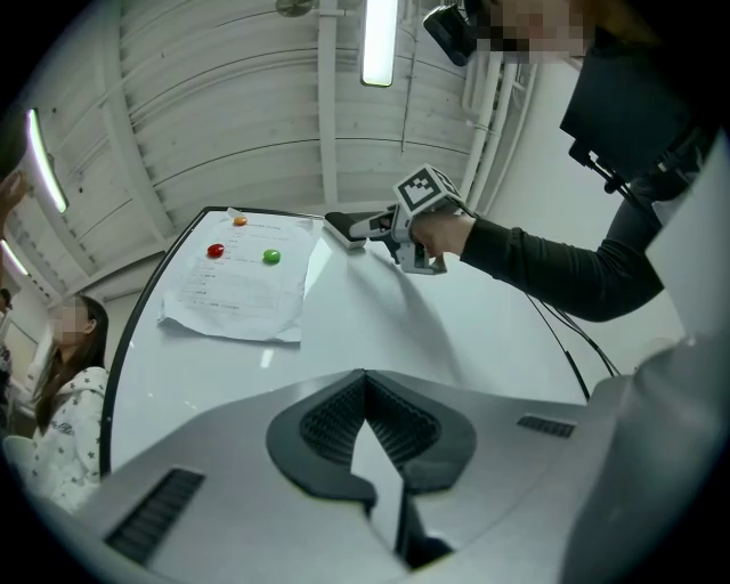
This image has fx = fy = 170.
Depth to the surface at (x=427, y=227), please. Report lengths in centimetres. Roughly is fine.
25 cm
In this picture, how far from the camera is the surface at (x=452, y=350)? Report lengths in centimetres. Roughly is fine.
28 cm
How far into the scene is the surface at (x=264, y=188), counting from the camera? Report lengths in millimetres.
1267 mm
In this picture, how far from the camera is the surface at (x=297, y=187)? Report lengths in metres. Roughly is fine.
1.35 m
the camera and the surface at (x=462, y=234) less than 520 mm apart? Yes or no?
yes
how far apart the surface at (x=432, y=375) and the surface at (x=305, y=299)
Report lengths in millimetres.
223 mm
